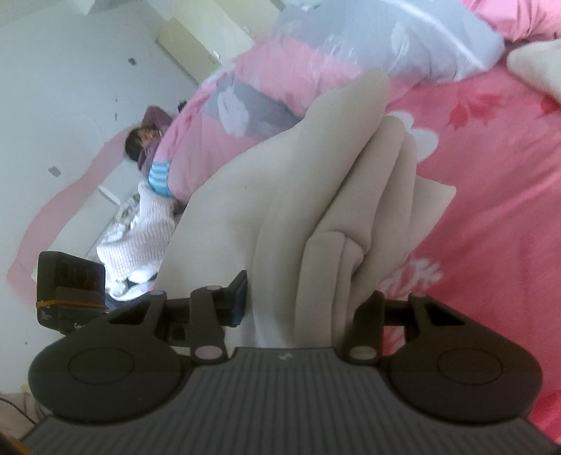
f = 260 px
Between the spot at pixel <247, 77> and the spot at pixel <507, 196>, what's closest to the camera?
That would be the spot at pixel <507, 196>.
Tell me how far into the scene the spot at pixel <204, 156> sits, measured from the camera. [cm]
It's 66.2 cm away.
From this vantage point, how far off is the spot at pixel <230, 90>, in cm?
Roughly 59.6 cm from the viewpoint.
For this image, determine the depth of the spot at pixel <96, 113>. [cm]
Looks like 130.9 cm.
When you look at this picture and think about how far things are from the camera, which would you say is nearer, the spot at pixel <243, 116> or the spot at pixel <242, 417>?
The spot at pixel <242, 417> is in front.
